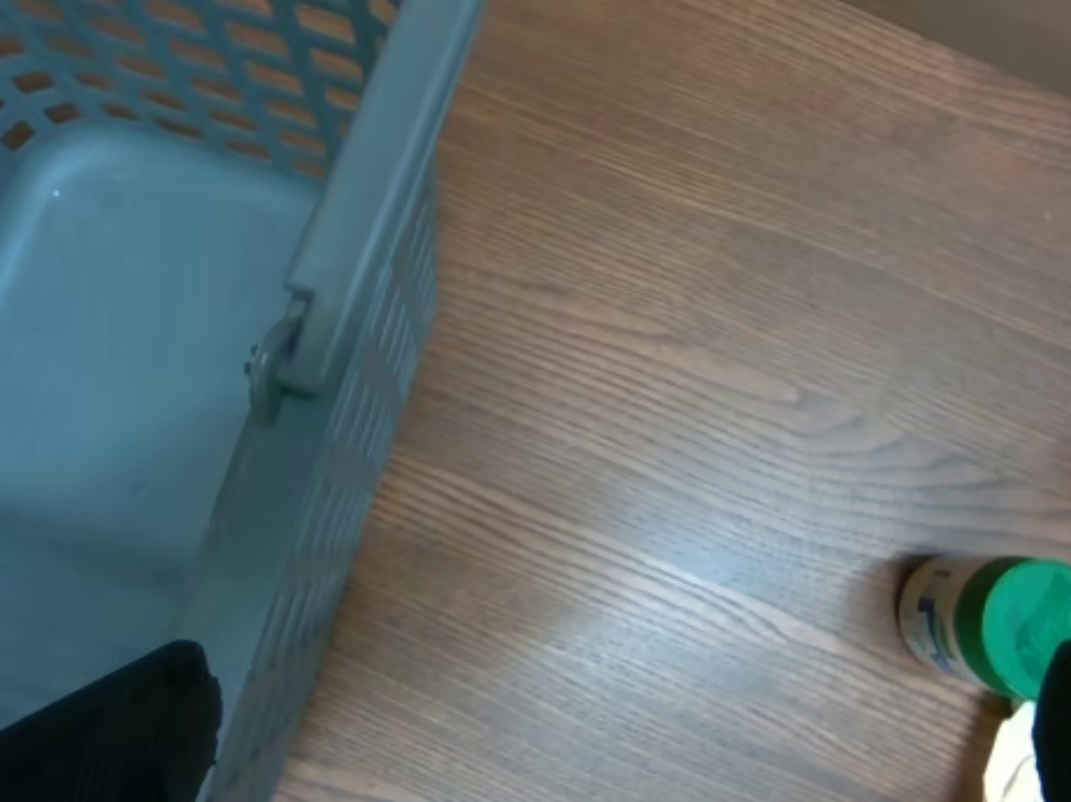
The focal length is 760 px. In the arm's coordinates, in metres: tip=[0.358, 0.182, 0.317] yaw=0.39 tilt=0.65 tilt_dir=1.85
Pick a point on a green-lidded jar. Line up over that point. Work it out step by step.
Green-lidded jar: pixel (990, 607)
Where the gripper would land: (535, 591)
Gap right in the picture ≈ 0.173 m
Gap up in the picture ≈ -0.001 m
Picture right, in the arm's axes = (cos(yaw), sin(yaw)) = (cos(0.39), sin(0.39)) = (0.925, 0.380)
Picture up, in the arm's axes = (-sin(yaw), cos(yaw)) = (-0.380, 0.925)
Move = gap right * picture right + gap up * picture up = 0.173 * (0.925, 0.380) + (-0.001) * (-0.380, 0.925) = (0.160, 0.065) m
New position = tip + move = (0.358, 0.182) + (0.160, 0.065) = (0.518, 0.247) m
Distance to move = sqrt(0.160^2 + 0.065^2) = 0.173 m
Lined up before moving (within 0.02 m)? 0.173 >= 0.02, so no
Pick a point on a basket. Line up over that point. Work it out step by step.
Basket: pixel (138, 208)
Where the gripper would land: (535, 591)
Gap right in the picture ≈ -0.227 m
Gap up in the picture ≈ 0.208 m
Picture right, in the arm's axes = (cos(yaw), sin(yaw)) = (cos(0.39), sin(0.39)) = (0.925, 0.380)
Picture up, in the arm's axes = (-sin(yaw), cos(yaw)) = (-0.380, 0.925)
Move = gap right * picture right + gap up * picture up = -0.227 * (0.925, 0.380) + 0.208 * (-0.380, 0.925) = (-0.289, 0.106) m
New position = tip + move = (0.358, 0.182) + (-0.289, 0.106) = (0.069, 0.288) m
Distance to move = sqrt((-0.289)^2 + 0.106^2) = 0.308 m
Lined up before moving (within 0.02 m)? 0.308 >= 0.02, so no
